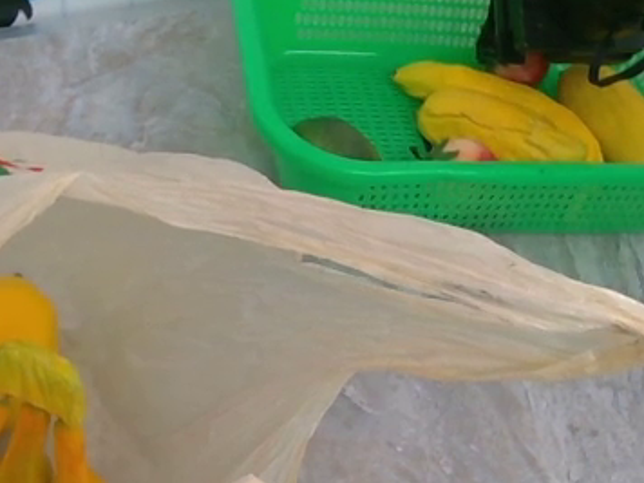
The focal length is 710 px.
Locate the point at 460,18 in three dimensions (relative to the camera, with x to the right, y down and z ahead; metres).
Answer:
(0.116, -0.185, 0.621)

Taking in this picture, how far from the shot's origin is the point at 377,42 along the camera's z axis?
0.62 metres

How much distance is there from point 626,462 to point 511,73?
0.31 metres

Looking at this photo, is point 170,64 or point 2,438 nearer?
point 2,438

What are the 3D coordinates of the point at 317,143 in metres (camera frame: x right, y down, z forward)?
(-0.003, -0.061, 0.462)

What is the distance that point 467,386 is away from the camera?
1.429 ft

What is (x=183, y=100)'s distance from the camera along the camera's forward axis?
0.55 m

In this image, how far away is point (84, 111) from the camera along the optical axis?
52.3cm

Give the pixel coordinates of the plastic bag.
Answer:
(261, 275)

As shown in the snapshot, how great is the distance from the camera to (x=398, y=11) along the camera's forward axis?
605 millimetres

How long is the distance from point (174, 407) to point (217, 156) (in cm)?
23.1

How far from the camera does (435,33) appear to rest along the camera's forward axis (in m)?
0.62

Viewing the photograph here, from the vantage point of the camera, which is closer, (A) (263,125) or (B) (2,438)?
(B) (2,438)

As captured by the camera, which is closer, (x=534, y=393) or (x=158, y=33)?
(x=534, y=393)

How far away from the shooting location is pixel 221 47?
1.974ft

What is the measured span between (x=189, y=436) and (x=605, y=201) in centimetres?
32.3

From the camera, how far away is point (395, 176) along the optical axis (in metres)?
0.40

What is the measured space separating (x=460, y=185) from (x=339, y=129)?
3.73 inches
